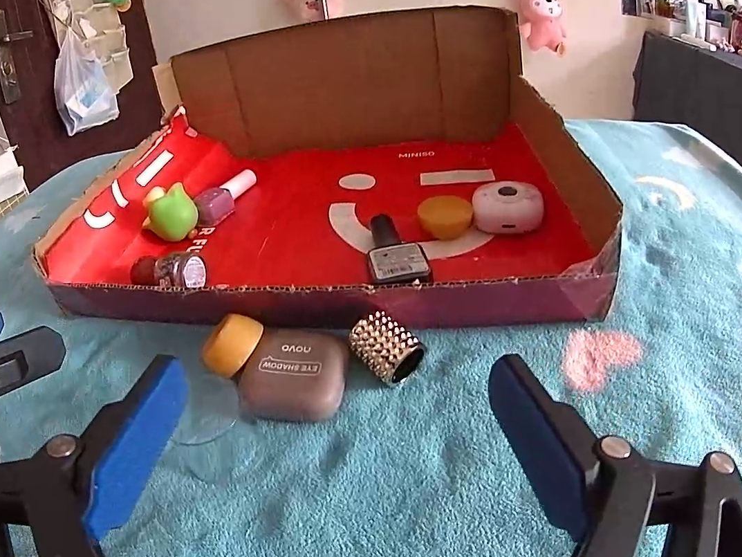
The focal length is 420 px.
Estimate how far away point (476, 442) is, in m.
0.157
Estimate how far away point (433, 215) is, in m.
0.277
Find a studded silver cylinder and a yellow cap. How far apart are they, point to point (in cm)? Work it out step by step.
Studded silver cylinder: at (382, 342), depth ~ 18.8 cm
Yellow cap: at (236, 336), depth ~ 20.0 cm
Offset in the image plane ~ 7.0 cm
Depth offset = 20.0 - 18.8 = 1.2 cm
Straight-line distance = sqrt(offset in the image plane**2 + depth offset**2) = sqrt(7.0**2 + 1.2**2) = 7.1 cm
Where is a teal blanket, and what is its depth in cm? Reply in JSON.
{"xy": [389, 530], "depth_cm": 13.3}
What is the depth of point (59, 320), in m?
0.271
